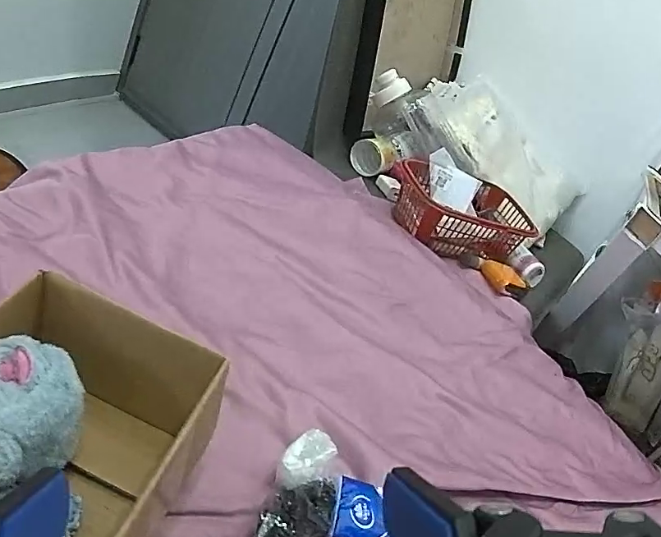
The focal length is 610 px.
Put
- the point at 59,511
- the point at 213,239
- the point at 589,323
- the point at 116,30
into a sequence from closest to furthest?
the point at 59,511, the point at 213,239, the point at 589,323, the point at 116,30

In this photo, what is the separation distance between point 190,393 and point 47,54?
1.419 m

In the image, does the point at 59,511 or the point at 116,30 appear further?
the point at 116,30

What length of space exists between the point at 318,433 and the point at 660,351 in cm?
75.8

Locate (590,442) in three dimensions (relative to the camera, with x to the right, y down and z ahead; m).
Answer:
(0.302, 0.187, 0.631)

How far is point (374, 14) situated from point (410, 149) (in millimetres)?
226

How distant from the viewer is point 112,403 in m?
0.424

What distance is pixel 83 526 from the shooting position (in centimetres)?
33.6

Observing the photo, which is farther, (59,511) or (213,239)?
(213,239)

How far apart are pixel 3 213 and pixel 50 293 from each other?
192 millimetres

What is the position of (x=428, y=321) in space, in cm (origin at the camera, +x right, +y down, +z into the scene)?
(10.9, 5.7, 67.2)

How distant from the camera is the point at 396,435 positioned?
513mm

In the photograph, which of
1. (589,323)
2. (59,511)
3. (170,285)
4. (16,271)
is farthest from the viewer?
(589,323)

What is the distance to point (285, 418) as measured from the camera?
1.555 feet

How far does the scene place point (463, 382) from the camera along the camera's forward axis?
0.611 metres

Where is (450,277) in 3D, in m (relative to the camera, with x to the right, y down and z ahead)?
(0.149, 0.010, 0.747)

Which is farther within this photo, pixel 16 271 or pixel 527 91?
pixel 527 91

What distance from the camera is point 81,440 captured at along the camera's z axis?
38.9 centimetres

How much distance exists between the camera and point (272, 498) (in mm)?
393

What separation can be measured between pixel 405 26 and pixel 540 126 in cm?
33.2

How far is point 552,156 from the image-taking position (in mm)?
1127

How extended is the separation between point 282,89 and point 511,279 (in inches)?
33.14

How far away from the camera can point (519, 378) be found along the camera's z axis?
25.77 inches
